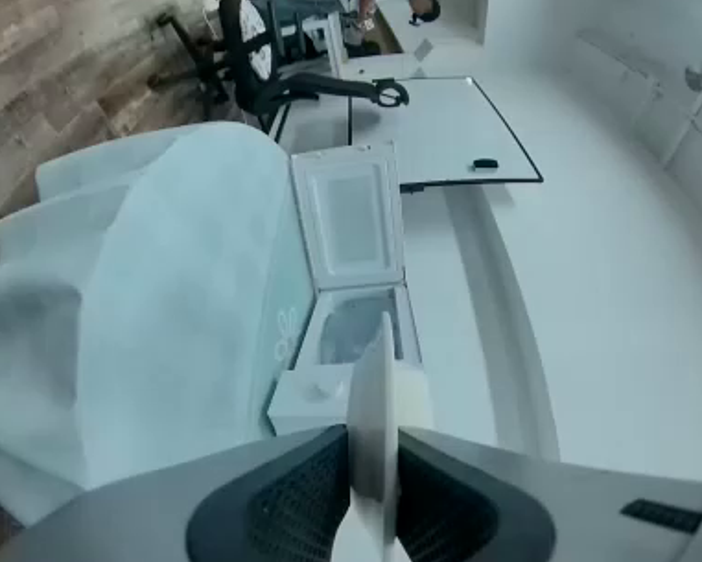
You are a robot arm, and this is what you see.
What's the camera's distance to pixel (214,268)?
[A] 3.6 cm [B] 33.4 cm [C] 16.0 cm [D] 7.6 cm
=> B
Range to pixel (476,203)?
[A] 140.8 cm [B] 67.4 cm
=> A
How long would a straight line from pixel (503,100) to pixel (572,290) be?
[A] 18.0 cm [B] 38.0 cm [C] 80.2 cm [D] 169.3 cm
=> D
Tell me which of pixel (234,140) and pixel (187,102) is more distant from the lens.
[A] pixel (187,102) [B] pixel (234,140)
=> A
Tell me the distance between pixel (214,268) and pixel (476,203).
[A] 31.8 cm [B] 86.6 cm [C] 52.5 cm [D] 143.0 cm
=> D
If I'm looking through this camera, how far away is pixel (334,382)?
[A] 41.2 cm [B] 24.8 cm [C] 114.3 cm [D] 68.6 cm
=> A
